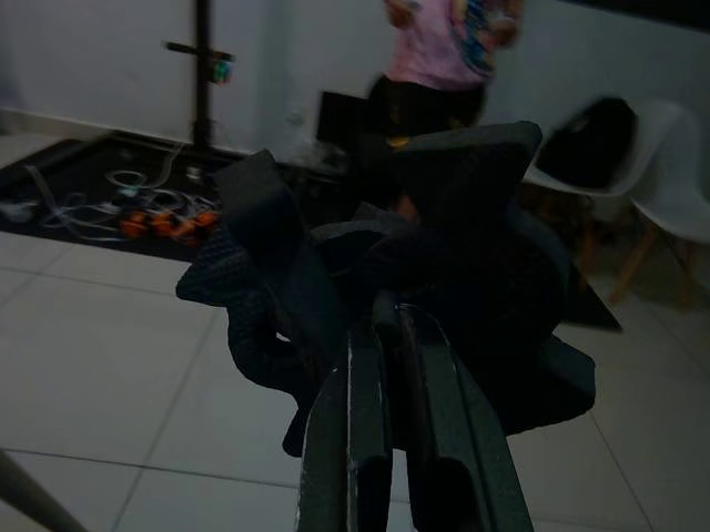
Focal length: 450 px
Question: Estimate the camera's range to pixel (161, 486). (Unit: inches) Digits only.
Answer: 34.0

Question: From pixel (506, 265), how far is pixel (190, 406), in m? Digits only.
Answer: 1.056

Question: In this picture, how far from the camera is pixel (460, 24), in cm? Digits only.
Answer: 126.0

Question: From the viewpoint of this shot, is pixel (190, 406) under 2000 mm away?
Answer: Yes

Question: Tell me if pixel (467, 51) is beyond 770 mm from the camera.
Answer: Yes

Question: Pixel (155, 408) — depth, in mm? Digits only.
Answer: 999

